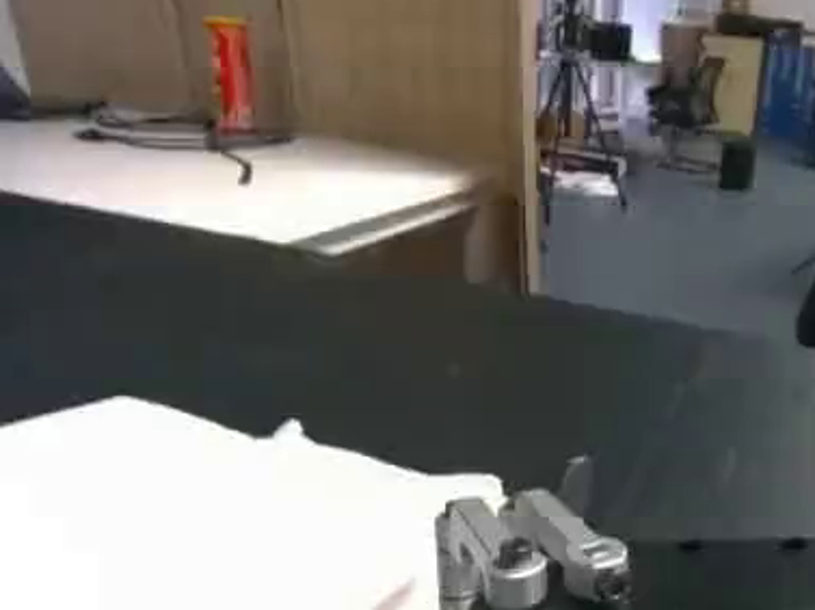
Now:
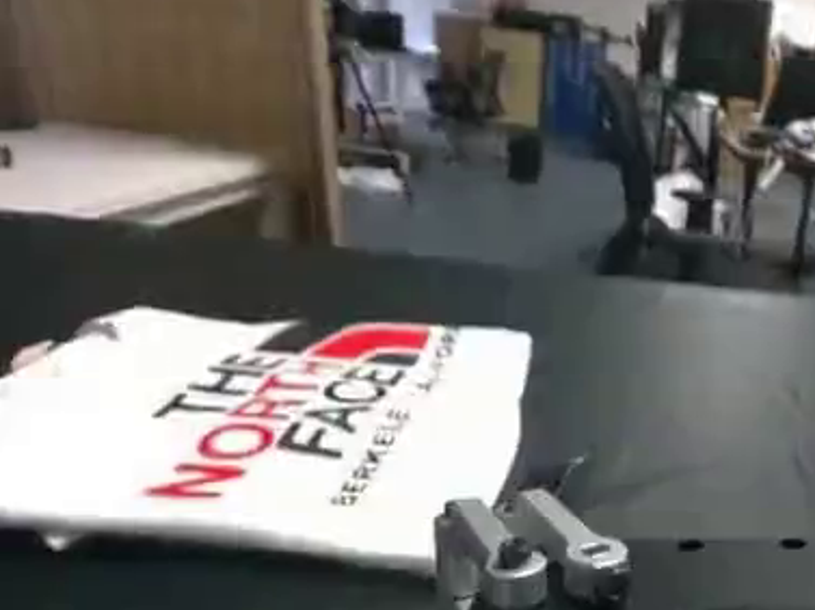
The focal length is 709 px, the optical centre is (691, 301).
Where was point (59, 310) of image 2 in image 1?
[194, 368]
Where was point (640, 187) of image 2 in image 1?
out of view
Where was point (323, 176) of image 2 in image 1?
[524, 190]
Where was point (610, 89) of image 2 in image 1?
out of view
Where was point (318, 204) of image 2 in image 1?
[522, 216]
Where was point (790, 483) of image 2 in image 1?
out of view
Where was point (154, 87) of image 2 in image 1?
[389, 101]
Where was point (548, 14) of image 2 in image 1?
[770, 20]
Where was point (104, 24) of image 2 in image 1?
[353, 43]
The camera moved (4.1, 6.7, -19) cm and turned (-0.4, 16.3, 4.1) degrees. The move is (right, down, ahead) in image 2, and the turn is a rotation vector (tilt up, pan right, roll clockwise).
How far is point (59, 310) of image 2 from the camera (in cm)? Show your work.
Same point in image 1: (194, 368)
Lens distortion: too large to triangulate
Depth ≈ 56.8 cm
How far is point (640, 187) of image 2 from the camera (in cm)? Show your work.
Same point in image 1: out of view, so can't triangulate
Depth ≈ 184.5 cm
